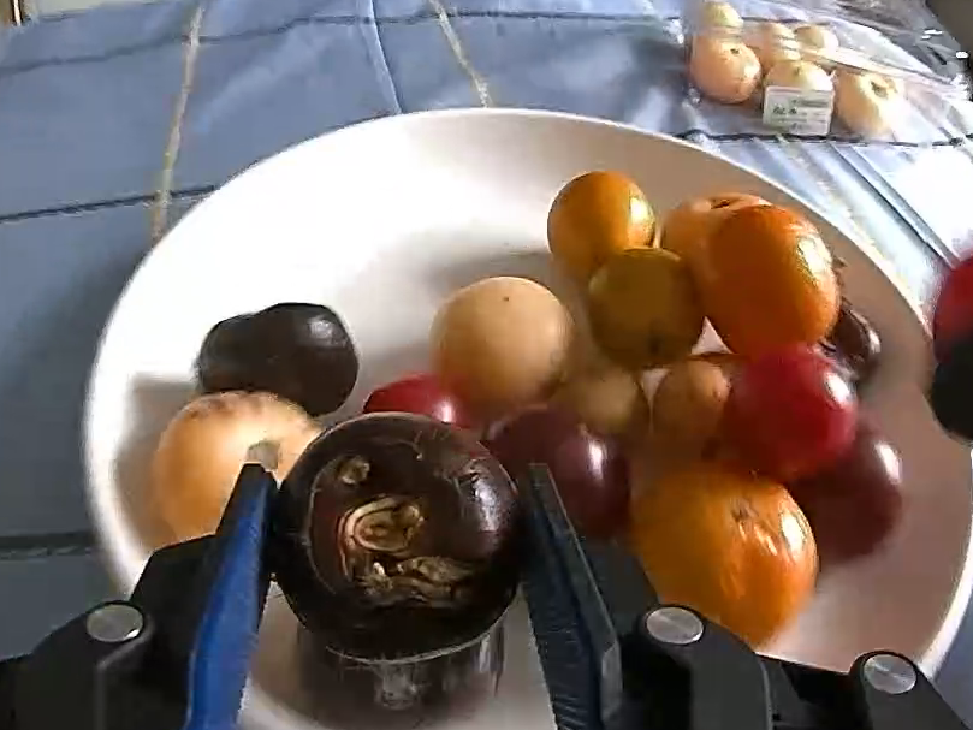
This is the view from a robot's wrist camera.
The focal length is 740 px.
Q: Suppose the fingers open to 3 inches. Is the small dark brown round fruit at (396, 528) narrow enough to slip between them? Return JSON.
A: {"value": true}
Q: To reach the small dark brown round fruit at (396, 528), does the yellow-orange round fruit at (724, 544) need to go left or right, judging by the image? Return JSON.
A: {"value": "left"}
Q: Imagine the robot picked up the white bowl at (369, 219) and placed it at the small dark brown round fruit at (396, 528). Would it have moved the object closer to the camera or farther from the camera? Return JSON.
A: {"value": "closer"}
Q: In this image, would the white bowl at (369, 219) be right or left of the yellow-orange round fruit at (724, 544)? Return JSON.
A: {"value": "left"}
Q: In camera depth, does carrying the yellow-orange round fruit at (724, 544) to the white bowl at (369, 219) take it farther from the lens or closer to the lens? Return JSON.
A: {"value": "farther"}
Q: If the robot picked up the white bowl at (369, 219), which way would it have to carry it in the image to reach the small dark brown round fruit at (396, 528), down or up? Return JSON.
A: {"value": "down"}
